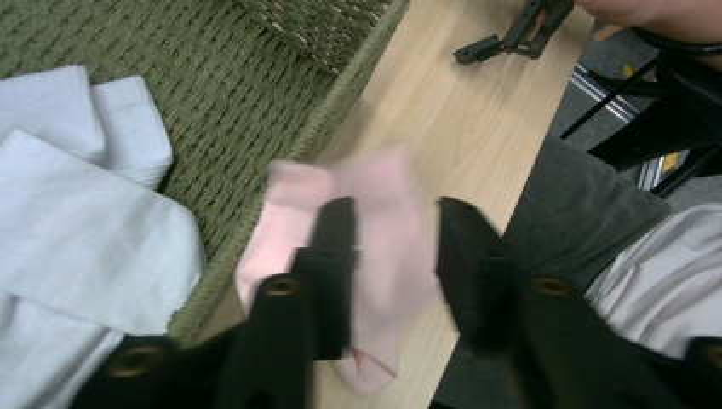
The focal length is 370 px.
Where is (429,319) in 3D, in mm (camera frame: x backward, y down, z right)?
(-301, 93, 56)

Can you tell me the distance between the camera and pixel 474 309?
77 mm

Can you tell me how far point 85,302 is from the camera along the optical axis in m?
0.206

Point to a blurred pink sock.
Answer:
[383, 212]

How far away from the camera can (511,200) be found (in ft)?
1.130

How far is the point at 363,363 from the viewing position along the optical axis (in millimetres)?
279

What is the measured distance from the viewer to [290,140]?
0.286 metres

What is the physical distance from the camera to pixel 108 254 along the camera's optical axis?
214 millimetres

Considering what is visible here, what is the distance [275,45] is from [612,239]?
41.7 cm

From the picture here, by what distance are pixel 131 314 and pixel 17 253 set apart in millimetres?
64

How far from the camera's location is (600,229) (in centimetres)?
42.5

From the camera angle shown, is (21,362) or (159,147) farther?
(159,147)

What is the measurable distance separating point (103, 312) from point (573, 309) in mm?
238

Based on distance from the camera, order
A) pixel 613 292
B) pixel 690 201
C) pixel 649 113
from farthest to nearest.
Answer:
pixel 690 201
pixel 649 113
pixel 613 292

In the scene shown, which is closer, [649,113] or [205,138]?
[205,138]

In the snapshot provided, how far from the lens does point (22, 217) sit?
19.8 centimetres

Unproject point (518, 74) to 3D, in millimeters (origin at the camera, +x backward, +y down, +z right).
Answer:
(-372, -132, 159)

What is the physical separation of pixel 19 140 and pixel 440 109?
297mm
